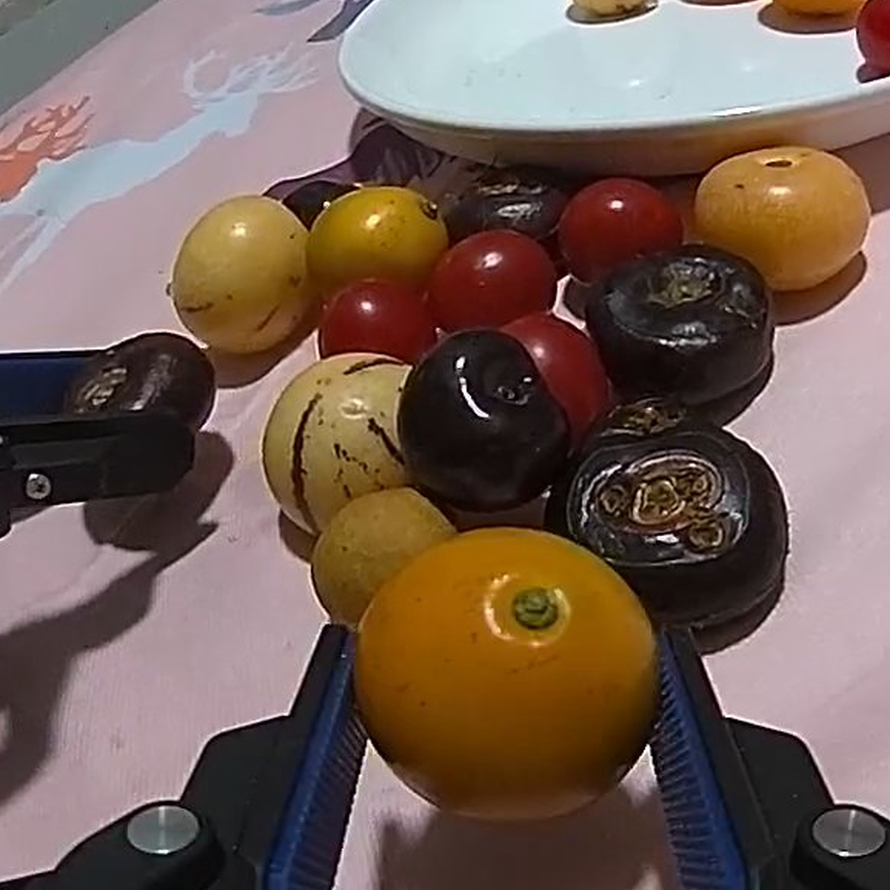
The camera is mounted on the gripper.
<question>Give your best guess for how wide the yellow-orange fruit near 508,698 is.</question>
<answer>3.5 centimeters</answer>
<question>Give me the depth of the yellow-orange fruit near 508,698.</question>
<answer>9.6 centimeters</answer>
